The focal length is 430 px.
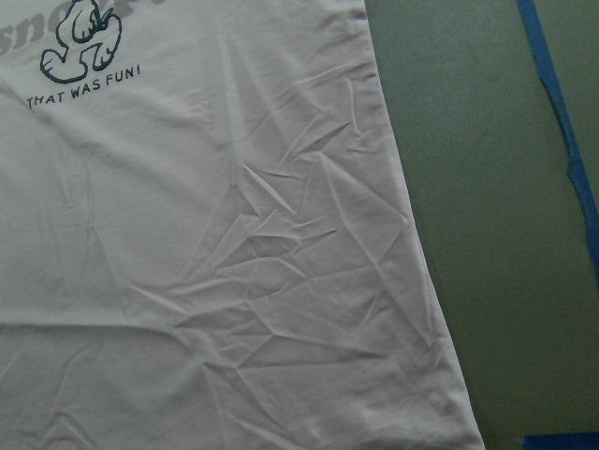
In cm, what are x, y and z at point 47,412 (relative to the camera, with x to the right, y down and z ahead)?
(-17.8, 13.3, 30.3)

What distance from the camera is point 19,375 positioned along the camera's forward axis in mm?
317

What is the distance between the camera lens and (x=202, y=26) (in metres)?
0.353

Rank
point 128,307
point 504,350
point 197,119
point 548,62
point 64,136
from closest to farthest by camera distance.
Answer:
point 504,350, point 548,62, point 128,307, point 197,119, point 64,136

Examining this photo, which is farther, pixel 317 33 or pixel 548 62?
pixel 317 33

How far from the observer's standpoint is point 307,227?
0.286m

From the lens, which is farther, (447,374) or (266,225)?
(266,225)

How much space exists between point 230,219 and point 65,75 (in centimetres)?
22.0

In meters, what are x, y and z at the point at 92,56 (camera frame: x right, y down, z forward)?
(-0.183, -0.146, 0.379)

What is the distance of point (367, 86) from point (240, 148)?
10.0 cm

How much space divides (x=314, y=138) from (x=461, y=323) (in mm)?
152

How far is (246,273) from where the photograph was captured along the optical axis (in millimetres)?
289

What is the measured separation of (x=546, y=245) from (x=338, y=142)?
0.141 meters

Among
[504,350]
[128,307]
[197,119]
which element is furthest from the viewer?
[197,119]

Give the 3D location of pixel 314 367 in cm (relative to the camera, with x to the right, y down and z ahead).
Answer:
(0.8, 8.7, 26.2)

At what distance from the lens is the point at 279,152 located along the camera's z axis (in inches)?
12.01

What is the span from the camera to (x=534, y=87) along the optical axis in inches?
10.54

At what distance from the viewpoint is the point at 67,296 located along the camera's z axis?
12.72 inches

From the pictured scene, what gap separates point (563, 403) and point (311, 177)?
19.3 cm

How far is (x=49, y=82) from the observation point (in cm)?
38.5

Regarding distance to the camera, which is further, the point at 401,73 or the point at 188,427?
the point at 401,73

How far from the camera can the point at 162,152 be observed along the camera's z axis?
0.333m

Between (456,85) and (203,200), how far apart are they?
0.189m
